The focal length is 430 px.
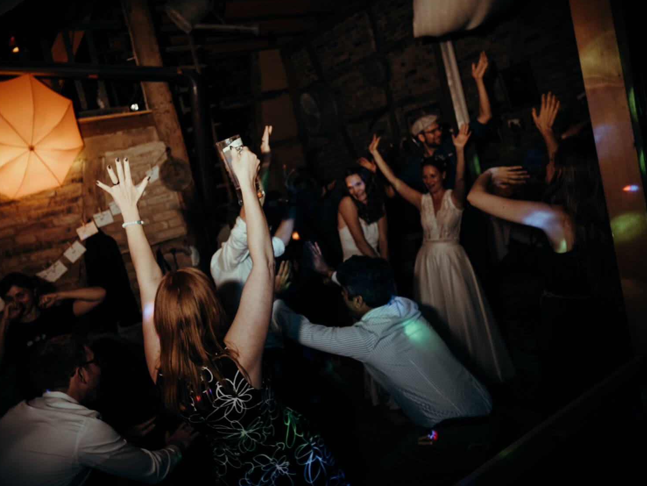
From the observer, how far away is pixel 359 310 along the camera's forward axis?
2.22 metres

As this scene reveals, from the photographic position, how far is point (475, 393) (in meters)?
2.13

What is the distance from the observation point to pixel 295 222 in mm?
4123

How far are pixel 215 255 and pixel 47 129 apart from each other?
236cm

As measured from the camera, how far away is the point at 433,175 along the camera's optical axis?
356 cm

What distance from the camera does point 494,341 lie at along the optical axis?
11.3ft

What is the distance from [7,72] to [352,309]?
3.40 m

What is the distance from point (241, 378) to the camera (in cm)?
150

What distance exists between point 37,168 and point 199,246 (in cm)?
175

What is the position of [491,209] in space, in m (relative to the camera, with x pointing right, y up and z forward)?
(1.00, 0.20, 2.66)

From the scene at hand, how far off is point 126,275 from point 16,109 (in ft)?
5.84

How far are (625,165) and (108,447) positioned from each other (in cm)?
274

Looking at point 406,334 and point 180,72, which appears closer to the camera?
point 406,334

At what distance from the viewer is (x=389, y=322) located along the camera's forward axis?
6.87 ft

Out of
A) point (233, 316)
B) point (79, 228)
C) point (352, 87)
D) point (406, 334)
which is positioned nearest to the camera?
point (406, 334)

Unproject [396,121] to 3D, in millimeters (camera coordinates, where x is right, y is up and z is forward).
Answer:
(999, 1688, 6054)

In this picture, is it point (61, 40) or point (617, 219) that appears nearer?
point (617, 219)

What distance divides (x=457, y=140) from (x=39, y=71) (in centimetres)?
352

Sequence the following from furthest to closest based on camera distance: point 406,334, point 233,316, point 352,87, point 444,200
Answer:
point 352,87, point 444,200, point 233,316, point 406,334

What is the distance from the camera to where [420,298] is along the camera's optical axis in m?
3.68

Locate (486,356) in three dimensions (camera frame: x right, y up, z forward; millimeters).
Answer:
(1246, -869, 3430)

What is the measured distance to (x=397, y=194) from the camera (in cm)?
507

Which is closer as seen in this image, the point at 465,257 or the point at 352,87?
the point at 465,257
